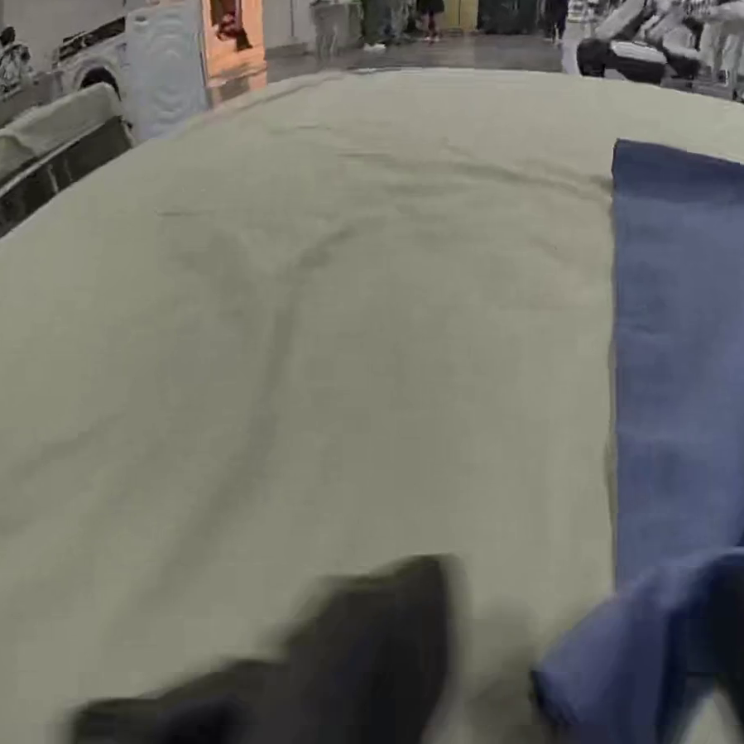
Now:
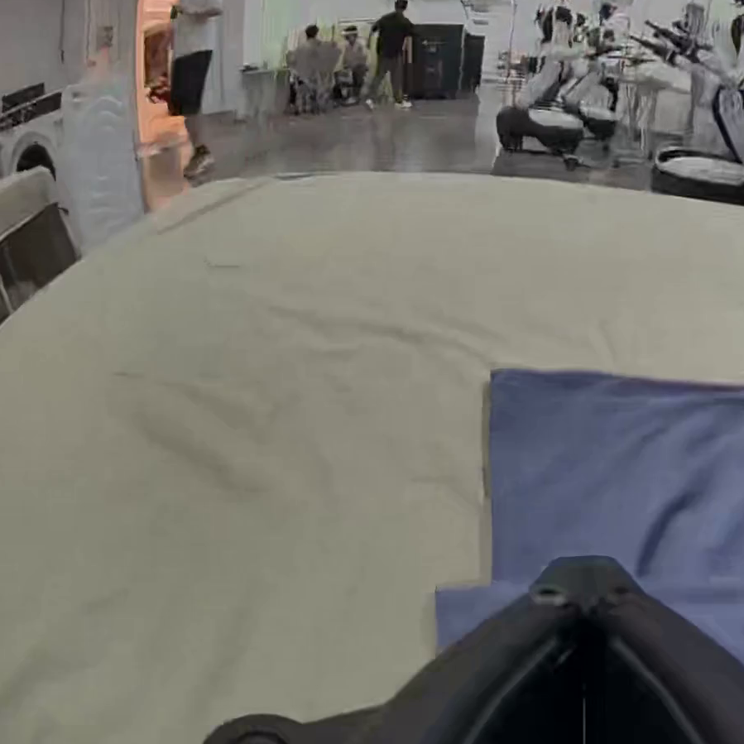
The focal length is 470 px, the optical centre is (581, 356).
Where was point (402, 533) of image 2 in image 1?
[491, 359]
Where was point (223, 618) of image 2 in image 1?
[213, 459]
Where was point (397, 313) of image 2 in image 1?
[489, 160]
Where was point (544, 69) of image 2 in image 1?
[626, 2]
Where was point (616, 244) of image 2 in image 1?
[725, 134]
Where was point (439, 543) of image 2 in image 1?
[543, 374]
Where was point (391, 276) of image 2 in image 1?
[481, 133]
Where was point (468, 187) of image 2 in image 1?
[556, 79]
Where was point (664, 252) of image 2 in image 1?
out of view
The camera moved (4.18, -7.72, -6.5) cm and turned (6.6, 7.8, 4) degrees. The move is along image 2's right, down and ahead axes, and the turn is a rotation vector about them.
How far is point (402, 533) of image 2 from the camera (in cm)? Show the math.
Same point in image 1: (491, 359)
Lens distortion: too large to triangulate
Depth by eye ≈ 25.0 cm
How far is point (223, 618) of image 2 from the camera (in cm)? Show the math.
Same point in image 1: (213, 459)
Lens distortion: too large to triangulate
Depth by eye ≈ 17.5 cm
